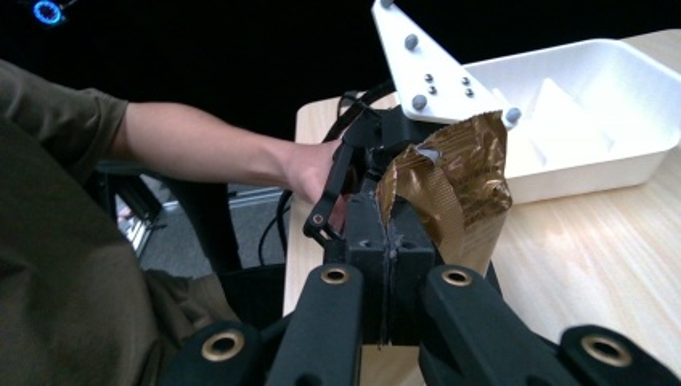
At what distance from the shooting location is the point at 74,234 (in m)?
0.33

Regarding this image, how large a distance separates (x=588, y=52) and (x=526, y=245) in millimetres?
229

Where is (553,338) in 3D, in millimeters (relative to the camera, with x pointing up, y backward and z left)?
(-106, -252, -155)

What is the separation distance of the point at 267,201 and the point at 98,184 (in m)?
0.60

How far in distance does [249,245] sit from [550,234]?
44.41 inches

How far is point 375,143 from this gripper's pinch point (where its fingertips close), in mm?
99

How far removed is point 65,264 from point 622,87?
56.9 cm

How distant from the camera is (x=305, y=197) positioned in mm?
294

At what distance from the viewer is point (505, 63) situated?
37.2cm

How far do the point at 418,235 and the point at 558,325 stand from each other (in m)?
0.24

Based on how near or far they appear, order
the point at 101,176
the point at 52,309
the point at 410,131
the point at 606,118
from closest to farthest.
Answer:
1. the point at 410,131
2. the point at 52,309
3. the point at 606,118
4. the point at 101,176

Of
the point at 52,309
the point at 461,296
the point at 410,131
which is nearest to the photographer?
the point at 461,296

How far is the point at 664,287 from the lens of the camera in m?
0.26

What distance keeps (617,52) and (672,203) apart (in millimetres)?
160

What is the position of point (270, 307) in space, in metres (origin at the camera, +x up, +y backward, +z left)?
(-0.137, -0.414, 0.082)

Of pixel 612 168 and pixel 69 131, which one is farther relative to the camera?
pixel 69 131

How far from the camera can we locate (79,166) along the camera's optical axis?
1.176ft

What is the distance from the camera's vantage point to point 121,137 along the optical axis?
0.37 m

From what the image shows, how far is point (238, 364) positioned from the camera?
0.170 feet

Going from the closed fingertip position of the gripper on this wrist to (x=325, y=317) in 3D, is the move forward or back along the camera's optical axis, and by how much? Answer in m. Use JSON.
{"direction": "back", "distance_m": 0.053}

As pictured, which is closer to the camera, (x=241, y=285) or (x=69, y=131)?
(x=69, y=131)

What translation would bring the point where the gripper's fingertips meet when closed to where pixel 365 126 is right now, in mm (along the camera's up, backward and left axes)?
(45, -88, -6)

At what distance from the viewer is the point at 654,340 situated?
9.38 inches

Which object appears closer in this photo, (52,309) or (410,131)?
(410,131)

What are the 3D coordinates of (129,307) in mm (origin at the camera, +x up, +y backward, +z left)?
(-112, -336, 204)

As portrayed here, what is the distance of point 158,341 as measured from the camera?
32.7cm

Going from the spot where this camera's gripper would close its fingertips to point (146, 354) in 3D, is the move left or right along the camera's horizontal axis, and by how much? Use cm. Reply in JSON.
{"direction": "left", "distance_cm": 18.3}
